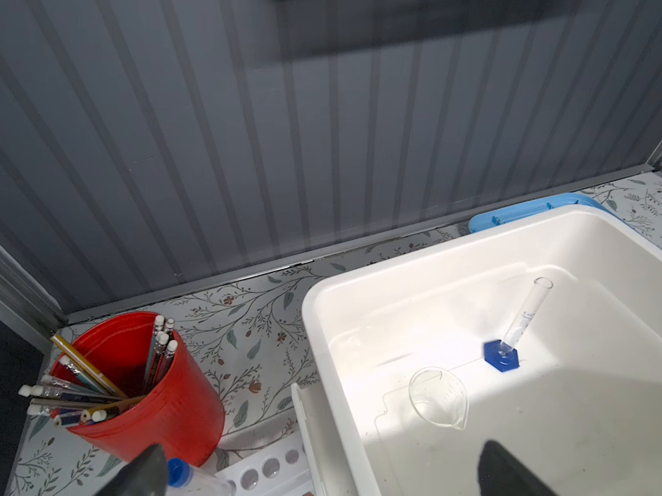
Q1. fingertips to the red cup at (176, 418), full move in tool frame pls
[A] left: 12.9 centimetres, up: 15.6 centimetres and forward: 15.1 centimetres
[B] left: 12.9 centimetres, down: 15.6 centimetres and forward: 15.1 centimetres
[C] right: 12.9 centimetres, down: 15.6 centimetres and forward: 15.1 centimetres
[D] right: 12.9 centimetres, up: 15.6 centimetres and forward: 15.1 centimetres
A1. B

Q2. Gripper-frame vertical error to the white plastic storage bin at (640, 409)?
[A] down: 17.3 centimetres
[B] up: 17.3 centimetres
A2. A

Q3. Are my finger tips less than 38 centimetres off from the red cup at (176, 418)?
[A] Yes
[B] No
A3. A

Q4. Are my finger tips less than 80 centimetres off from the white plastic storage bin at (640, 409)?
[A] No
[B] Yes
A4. B

